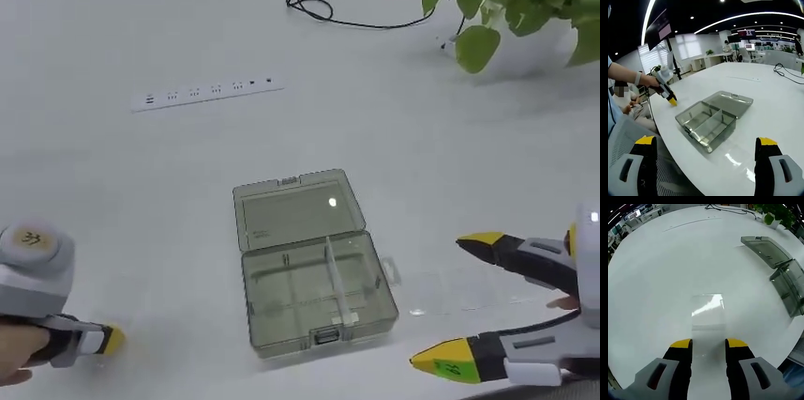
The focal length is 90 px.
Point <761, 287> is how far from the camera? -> 15 cm
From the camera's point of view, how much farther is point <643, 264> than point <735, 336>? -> 6 cm
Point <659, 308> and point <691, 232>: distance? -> 26 cm
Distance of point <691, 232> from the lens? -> 22 cm
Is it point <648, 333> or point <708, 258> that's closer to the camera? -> point <648, 333>
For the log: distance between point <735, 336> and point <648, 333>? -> 15 cm
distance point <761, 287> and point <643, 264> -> 30 cm
